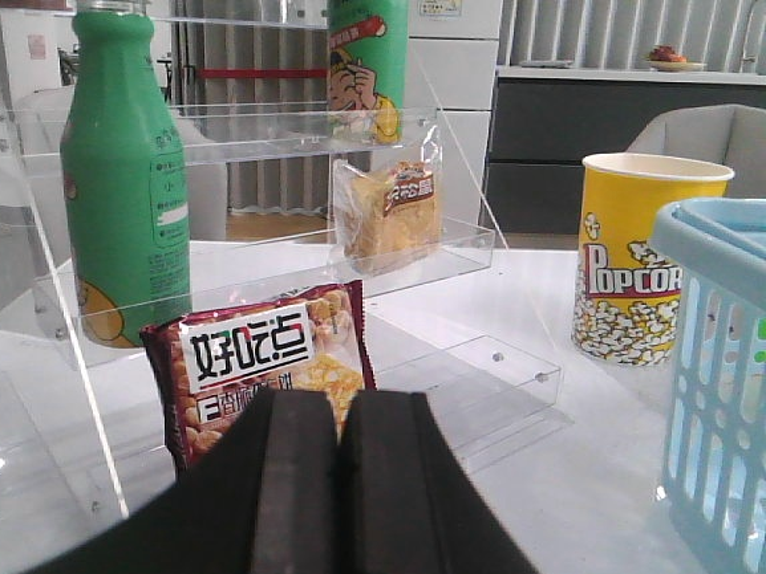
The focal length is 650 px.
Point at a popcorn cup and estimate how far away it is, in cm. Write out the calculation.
Location: (640, 260)
Endpoints: (644, 364), (659, 155)
Size in pixels = √((659 − 644)² + (364 − 155)²) = 210 px
True size ≈ 19.4 cm
Depth = focal length × true size / size in pixels = 650 × 19.4 / 210 = 60.0 cm
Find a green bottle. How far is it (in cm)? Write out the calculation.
Location: (121, 172)
Endpoints: (62, 177), (184, 167)
Size in pixels = √((184 − 62)² + (177 − 167)²) = 122 px
True size ≈ 6.3 cm
Depth = focal length × true size / size in pixels = 650 × 6.3 / 122 = 33.6 cm
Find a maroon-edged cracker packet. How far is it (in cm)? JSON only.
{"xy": [270, 365], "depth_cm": 37.1}
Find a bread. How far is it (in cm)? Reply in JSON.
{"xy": [383, 210], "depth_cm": 47.7}
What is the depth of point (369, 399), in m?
0.110
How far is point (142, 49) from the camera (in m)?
0.340
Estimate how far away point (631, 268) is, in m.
0.559
